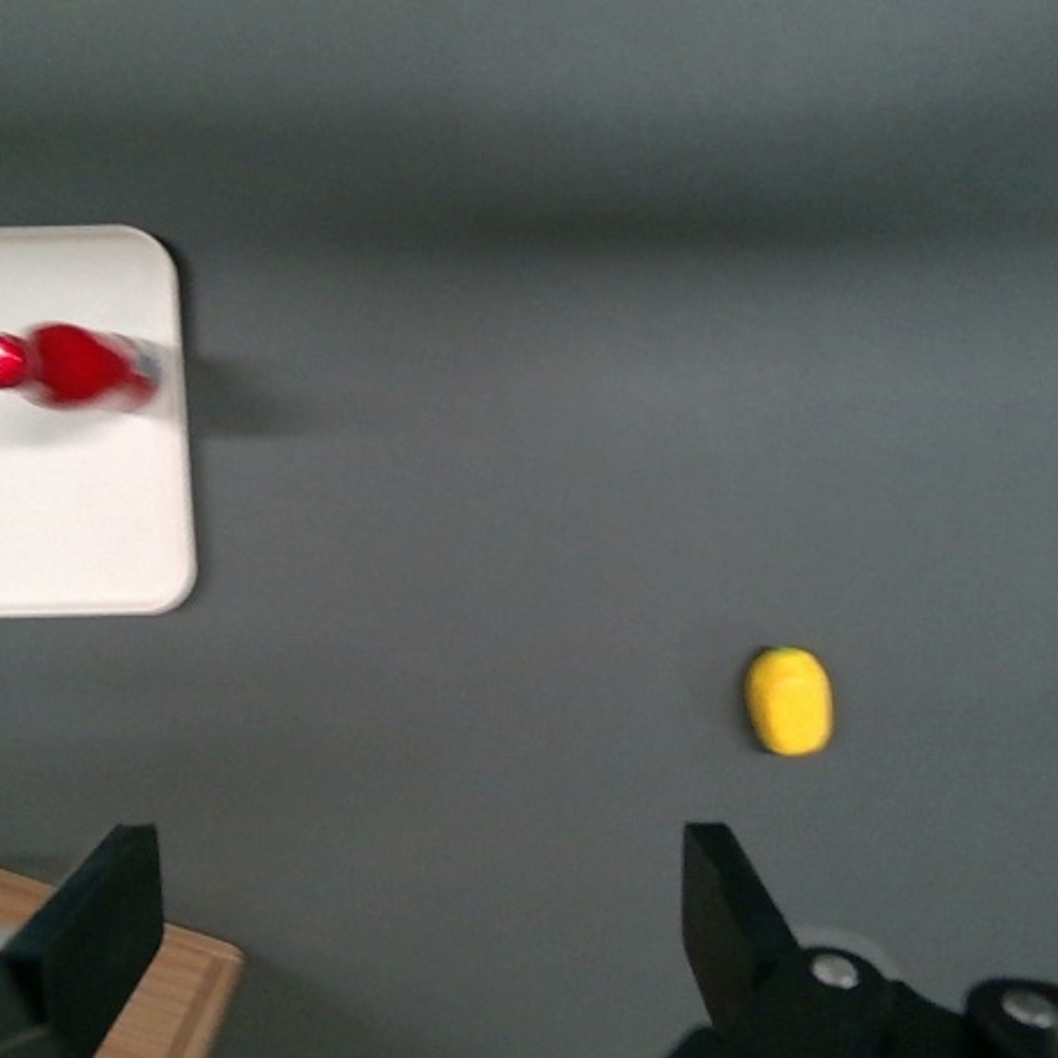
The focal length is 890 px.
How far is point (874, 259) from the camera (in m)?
0.621
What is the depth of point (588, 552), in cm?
64.3
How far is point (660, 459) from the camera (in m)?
0.636
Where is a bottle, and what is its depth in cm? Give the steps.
Pixel: (58, 363)
Edge pixels: (58, 407), (61, 324)
Size in the image = sqrt((61 - 58)^2 + (407 - 324)^2) = 83 px
Physical size: about 4.5 cm
Distance = focal length * physical size / size in the image = 890 * 4.5 / 83 = 48.3 cm
